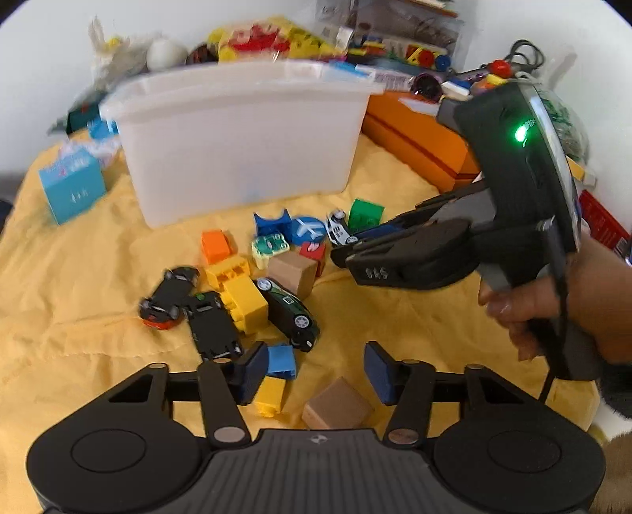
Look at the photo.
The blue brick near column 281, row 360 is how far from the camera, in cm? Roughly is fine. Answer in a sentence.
The blue brick near column 281, row 360 lies at roughly 18 centimetres from the camera.
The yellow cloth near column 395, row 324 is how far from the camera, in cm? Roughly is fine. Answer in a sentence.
The yellow cloth near column 395, row 324 lies at roughly 22 centimetres from the camera.
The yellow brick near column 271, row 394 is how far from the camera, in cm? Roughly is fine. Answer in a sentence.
The yellow brick near column 271, row 394 lies at roughly 16 centimetres from the camera.
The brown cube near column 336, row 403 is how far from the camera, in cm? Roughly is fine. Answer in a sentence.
The brown cube near column 336, row 403 lies at roughly 15 centimetres from the camera.
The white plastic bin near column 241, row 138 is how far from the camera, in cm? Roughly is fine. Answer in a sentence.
The white plastic bin near column 241, row 138 lies at roughly 23 centimetres from the camera.
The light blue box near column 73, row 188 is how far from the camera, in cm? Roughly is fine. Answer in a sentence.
The light blue box near column 73, row 188 lies at roughly 24 centimetres from the camera.
